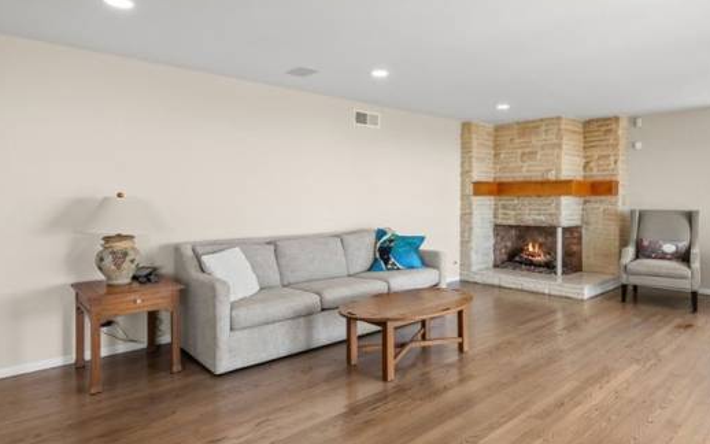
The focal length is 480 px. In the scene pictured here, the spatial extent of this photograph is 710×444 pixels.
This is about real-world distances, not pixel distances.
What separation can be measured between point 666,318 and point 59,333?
517cm

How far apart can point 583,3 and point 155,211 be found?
11.4 ft

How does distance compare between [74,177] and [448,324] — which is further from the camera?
[448,324]

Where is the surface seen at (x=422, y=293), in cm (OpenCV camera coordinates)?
(57, 58, 396)

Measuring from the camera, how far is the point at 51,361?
148 inches

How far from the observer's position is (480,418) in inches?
104

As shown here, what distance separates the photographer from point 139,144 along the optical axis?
4026 mm

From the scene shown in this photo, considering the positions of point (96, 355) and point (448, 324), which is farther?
point (448, 324)

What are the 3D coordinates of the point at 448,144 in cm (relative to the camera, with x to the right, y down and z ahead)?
(133, -108, 657)

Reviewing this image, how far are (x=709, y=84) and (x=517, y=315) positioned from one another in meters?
2.84

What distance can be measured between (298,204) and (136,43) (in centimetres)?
207

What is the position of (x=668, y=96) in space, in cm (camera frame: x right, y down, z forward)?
(328, -131, 466)

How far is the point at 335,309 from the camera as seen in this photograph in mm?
4039

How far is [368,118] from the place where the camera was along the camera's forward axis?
5.57m

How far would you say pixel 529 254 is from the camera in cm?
666

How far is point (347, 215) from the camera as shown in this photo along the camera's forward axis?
5.44 meters

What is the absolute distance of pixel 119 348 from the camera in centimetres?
403

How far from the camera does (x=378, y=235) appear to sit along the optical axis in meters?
5.22

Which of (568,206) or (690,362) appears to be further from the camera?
(568,206)

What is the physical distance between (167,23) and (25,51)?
115 cm

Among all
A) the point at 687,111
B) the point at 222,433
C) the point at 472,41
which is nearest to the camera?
the point at 222,433

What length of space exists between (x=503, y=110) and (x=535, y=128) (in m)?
0.95

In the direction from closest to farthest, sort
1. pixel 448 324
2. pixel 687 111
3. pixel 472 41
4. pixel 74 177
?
pixel 472 41 < pixel 74 177 < pixel 448 324 < pixel 687 111
